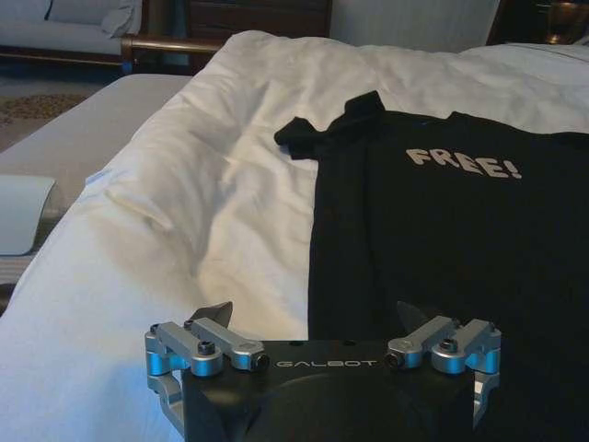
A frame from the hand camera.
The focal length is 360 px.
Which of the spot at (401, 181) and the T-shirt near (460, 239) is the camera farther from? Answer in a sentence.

Of the spot at (401, 181) and the T-shirt near (460, 239), the more remote from the camera is the spot at (401, 181).

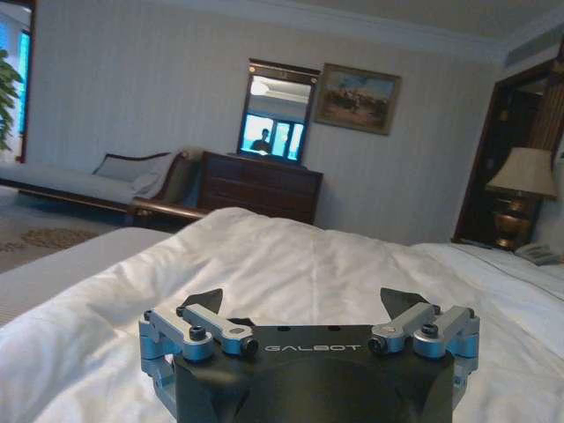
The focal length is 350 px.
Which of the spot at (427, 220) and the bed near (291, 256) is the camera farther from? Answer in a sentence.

Of the spot at (427, 220) and the bed near (291, 256), the more remote from the camera is the spot at (427, 220).

